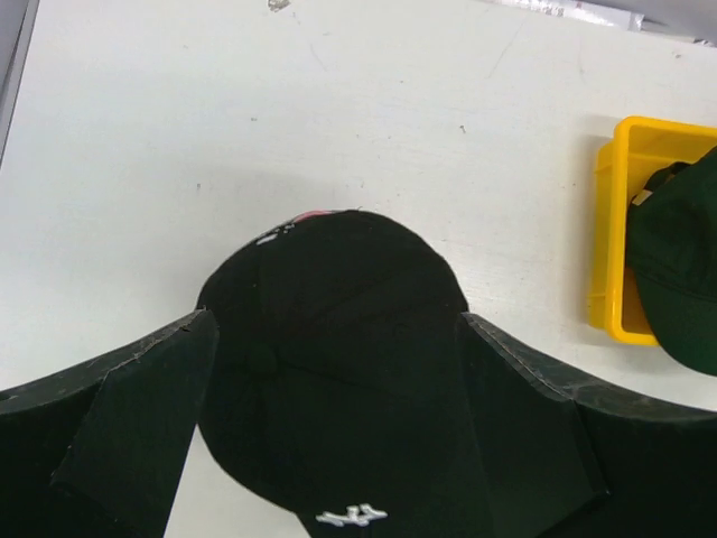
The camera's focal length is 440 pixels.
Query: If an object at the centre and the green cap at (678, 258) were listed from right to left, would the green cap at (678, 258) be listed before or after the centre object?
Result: Before.
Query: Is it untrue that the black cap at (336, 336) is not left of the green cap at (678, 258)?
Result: Yes.
